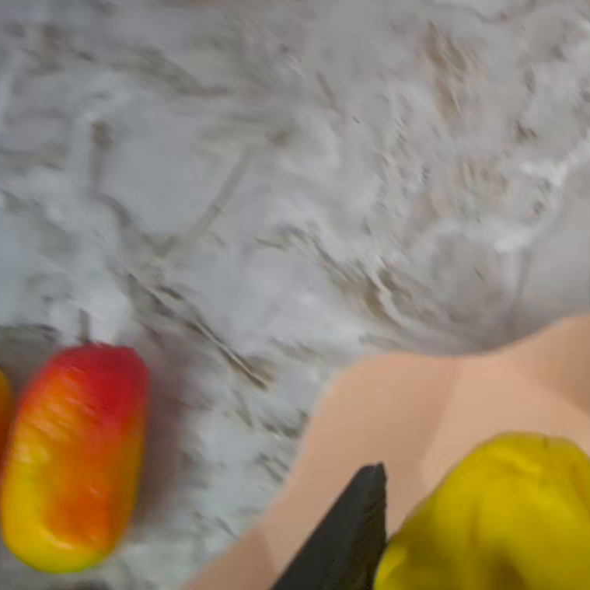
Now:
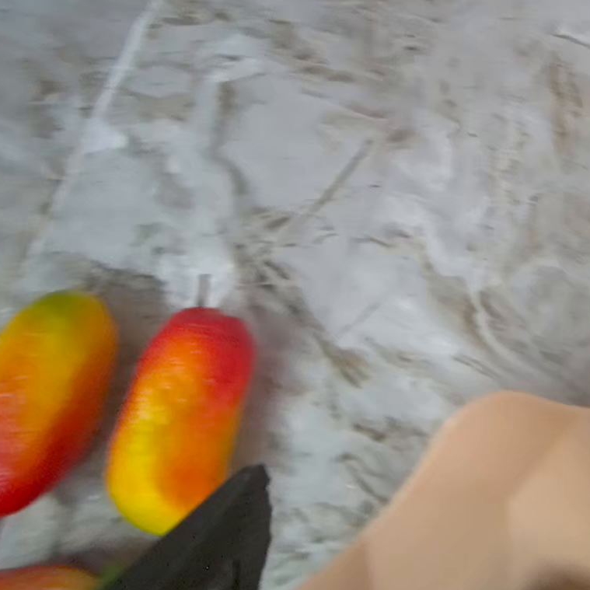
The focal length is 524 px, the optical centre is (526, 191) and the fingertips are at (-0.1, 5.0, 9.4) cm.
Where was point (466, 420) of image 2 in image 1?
[340, 393]
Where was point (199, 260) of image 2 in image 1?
[91, 300]
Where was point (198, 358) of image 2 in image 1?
[74, 392]
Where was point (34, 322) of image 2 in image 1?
out of view
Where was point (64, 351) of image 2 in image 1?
out of view
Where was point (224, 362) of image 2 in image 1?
[103, 391]
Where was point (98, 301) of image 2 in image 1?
out of view
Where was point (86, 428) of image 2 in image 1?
out of view
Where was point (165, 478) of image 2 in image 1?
[56, 515]
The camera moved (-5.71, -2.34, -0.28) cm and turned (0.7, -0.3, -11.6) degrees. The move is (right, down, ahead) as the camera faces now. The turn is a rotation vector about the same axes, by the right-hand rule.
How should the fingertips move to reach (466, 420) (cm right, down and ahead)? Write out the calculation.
Match in image 1: (340, 393)
Lens distortion: small
Corrected for the turn = (340, 393) rotated by (-0.7, 0.3, 11.6) degrees = (305, 358)
Parallax in x = 305 - 466 = -161 px
Pixels from centre = 305 - 526 = -221 px
Depth = (focal length * move right - pixels from centre * move ahead) / parallax = (524 * (-5.71) - (-221) * (-0.28)) / (-161) = (-2992.04 - 61.88) / (-161) = -3053.92 / (-161) = 19.0 cm
Right of the camera ~ -2.2 cm
Down from the camera ~ 7.7 cm
Offset = (right, down, depth) - fingertips = (-2.2, 7.7, 19.0) - (-0.1, 5.0, 9.4) = (-2.1, 2.7, 9.6) cm
Between the fingers? no
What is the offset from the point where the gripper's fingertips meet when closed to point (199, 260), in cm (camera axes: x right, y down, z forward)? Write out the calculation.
Match in image 1: (91, 300)
Lens distortion: small
Corrected for the turn = (91, 300) rotated by (-0.7, 0.3, 11.6) degrees = (81, 217)
Parallax in x = 81 - 199 = -118 px
Pixels from centre = 81 - 526 = -445 px
Depth = (focal length * move right - pixels from centre * move ahead) / parallax = (524 * (-5.71) - (-445) * (-0.28)) / (-118) = (-2992.04 - 124.6) / (-118) = -3116.64 / (-118) = 26.4 cm
Right of the camera ~ -16.5 cm
Down from the camera ~ 3.3 cm
Offset = (right, down, depth) - fingertips = (-16.5, 3.3, 26.4) - (-0.1, 5.0, 9.4) = (-16.4, -1.7, 17.0) cm
Between the fingers? no
